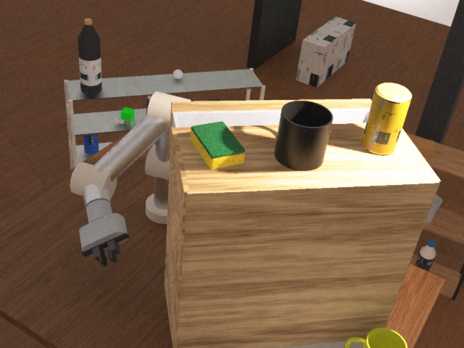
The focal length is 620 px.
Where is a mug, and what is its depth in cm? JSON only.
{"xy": [301, 139], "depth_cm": 105.8}
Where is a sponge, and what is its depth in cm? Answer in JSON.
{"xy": [217, 145], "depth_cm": 108.2}
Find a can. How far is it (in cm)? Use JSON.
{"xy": [386, 118], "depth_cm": 111.2}
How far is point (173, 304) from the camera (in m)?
1.248
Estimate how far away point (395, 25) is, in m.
5.301
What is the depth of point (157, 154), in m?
1.504
